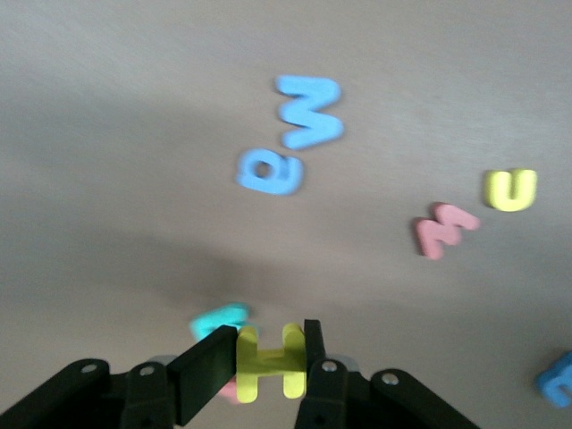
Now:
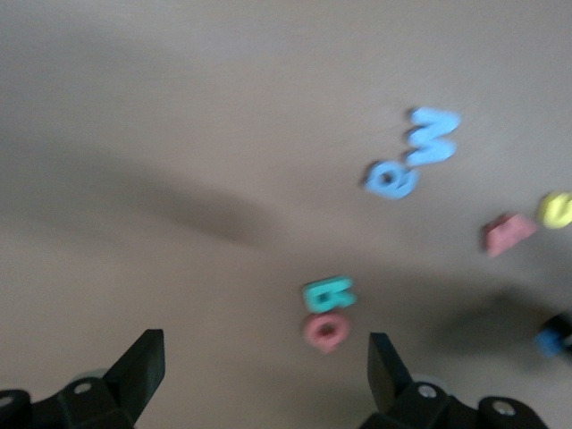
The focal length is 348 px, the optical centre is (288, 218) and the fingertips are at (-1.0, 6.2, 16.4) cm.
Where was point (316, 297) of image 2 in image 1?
[203, 330]
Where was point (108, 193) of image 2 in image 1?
out of view
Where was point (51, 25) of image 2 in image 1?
out of view
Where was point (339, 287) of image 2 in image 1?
[231, 319]
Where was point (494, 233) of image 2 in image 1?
[428, 229]
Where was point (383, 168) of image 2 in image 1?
[257, 156]
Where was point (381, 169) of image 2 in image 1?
[254, 158]
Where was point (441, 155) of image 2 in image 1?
[329, 131]
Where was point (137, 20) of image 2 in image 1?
out of view
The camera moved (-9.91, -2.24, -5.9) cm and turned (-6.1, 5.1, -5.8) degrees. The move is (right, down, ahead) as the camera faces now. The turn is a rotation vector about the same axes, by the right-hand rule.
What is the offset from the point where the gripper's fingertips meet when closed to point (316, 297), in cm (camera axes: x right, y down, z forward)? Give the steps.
Same point in image 1: (203, 330)
Lens distortion: small
Corrected for the turn = (203, 330) rotated by (6.1, -5.1, 5.8) degrees = (163, 282)
Shift in x = 163 - 316 = -153 px
Pixels from centre = 163 - 288 = -125 px
Depth = (focal length × move right - pixels from centre × move ahead) / shift = (348 × (-9.91) - (-125) × (-5.9)) / (-153) = (-3448.68 - 737.5) / (-153) = -4186.18 / (-153) = 27.4 cm
Right of the camera = (x - centre x) × depth / focal length = (316 - 288) × 27.4 / 348 = 2.2 cm
Down from the camera = (y - centre y) × depth / focal length = (297 - 218) × 27.4 / 348 = 6.2 cm
From the fingertips = (right, down, depth) - fingertips = (2.2, 6.2, 27.4) - (-1.0, 6.2, 16.4) = (3.2, 0.0, 11.0) cm
Would the fingertips close on that exact spot? no
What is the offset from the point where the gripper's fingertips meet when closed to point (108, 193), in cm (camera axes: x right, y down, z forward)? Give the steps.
Same point in image 1: out of view, so can't triangulate
Estimated depth ≈ 24.8 cm
Right of the camera ≈ -13.0 cm
Down from the camera ≈ -1.8 cm
From the fingertips = (right, down, depth) - fingertips = (-13.0, -1.8, 24.8) - (-1.0, 6.2, 16.4) = (-12.0, -8.0, 8.4) cm
Would the fingertips close on that exact spot? no
